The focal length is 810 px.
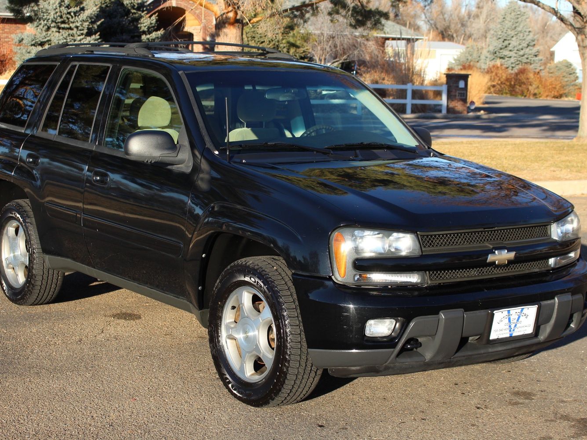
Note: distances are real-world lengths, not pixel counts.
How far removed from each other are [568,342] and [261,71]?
2.74 meters

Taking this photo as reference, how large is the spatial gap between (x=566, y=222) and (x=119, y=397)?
8.62ft

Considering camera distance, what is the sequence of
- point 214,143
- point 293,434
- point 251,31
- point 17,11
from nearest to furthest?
point 293,434 < point 214,143 < point 17,11 < point 251,31

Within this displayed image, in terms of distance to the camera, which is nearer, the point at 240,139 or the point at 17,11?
the point at 240,139

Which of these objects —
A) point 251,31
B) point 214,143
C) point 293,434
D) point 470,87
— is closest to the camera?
point 293,434

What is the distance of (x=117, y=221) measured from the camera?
4999 millimetres

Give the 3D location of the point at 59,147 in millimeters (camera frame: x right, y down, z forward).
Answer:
(-1615, -503, 5553)

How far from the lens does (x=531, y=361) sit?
201 inches

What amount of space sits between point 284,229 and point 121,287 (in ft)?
5.40

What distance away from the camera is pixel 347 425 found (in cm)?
405

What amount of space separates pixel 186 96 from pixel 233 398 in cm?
181

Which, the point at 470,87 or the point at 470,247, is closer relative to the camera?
the point at 470,247

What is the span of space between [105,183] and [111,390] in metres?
1.35

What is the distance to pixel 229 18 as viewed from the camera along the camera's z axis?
1736 centimetres

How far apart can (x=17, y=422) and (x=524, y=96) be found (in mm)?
56411

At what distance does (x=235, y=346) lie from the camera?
438 cm

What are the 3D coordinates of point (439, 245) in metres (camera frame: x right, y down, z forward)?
(0.71, 0.12, 3.95)

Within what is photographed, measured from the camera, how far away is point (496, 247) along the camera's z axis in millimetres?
4060

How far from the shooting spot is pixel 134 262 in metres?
4.99

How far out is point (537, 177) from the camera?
42.1 feet

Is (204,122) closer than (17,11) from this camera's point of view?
Yes

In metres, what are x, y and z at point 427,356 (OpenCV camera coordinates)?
(0.64, 0.65, 3.89)

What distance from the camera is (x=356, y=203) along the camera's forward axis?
4.00 meters
